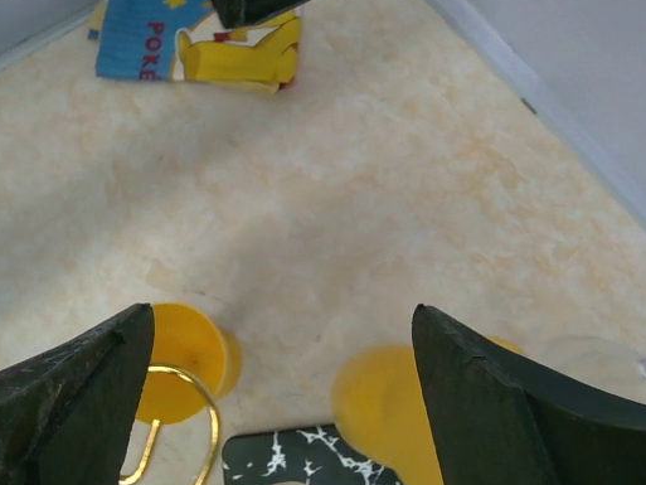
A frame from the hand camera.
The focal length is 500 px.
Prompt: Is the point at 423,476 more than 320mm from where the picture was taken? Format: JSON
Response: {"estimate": false}

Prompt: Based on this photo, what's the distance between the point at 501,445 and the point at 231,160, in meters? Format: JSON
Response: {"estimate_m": 0.498}

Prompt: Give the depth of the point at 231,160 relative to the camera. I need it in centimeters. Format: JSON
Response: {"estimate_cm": 55.0}

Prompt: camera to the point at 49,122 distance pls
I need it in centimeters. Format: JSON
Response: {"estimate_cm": 54.8}

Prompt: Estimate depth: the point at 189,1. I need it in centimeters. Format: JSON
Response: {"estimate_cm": 58.6}

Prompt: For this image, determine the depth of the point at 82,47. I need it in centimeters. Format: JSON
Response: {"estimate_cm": 57.7}

